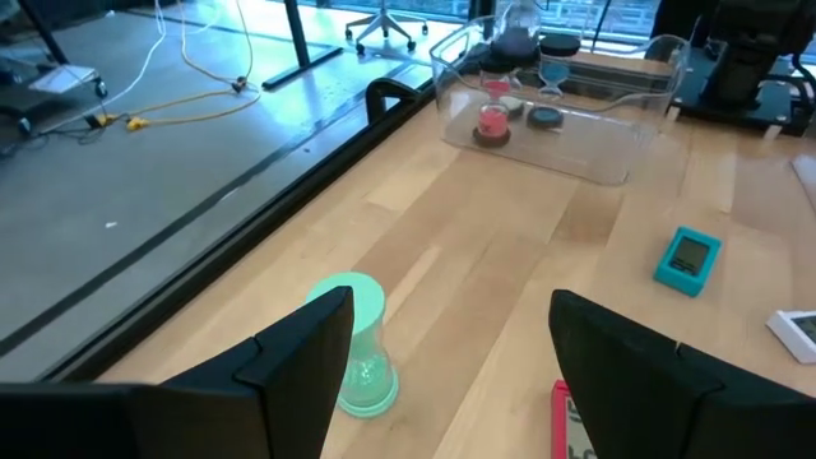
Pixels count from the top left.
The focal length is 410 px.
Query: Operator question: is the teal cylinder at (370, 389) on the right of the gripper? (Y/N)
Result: N
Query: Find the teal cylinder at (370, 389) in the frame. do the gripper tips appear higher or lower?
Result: higher
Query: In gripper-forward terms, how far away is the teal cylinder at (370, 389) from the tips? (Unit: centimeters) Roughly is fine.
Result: 12 centimeters
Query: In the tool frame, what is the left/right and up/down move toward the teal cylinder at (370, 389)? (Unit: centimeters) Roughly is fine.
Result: left by 4 centimeters / down by 13 centimeters
